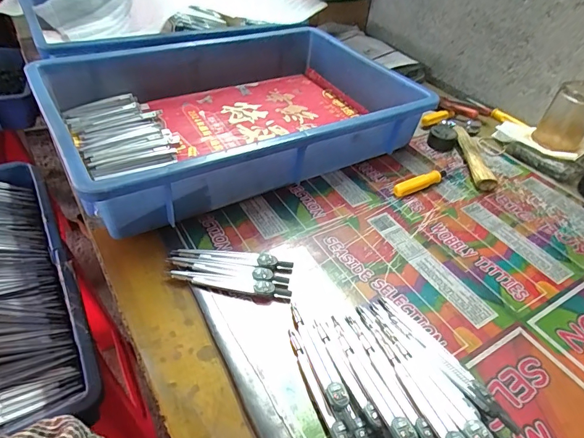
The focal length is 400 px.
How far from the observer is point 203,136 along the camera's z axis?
1.748 feet

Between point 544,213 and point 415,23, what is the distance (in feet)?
1.40

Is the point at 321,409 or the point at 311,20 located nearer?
the point at 321,409

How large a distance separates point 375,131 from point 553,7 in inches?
12.55

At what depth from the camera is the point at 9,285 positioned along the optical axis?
477 millimetres

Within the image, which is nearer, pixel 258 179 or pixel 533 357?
pixel 533 357

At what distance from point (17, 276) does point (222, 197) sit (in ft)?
0.96

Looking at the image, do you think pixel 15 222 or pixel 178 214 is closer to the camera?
pixel 178 214

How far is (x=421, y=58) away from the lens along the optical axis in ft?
2.42

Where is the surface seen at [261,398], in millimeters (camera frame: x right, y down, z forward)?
(-22, 128, 283)

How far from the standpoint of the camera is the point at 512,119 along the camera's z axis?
2.063 ft

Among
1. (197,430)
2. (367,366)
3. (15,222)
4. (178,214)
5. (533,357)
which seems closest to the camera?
(197,430)

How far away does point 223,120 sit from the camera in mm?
568

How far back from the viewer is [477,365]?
1.058ft

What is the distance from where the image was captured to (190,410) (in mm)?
279

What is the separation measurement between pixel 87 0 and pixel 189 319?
698 millimetres

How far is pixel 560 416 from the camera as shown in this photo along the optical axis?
29.7 centimetres

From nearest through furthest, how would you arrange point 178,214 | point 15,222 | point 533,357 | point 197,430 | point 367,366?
point 197,430
point 367,366
point 533,357
point 178,214
point 15,222

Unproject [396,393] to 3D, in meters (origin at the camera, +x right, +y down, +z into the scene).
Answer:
(0.073, 0.122, 0.278)

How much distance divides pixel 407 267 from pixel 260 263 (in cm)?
14.6

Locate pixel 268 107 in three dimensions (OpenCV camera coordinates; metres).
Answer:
(-0.035, -0.168, 0.600)

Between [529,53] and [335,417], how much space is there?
1.917ft

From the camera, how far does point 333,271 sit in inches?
15.16
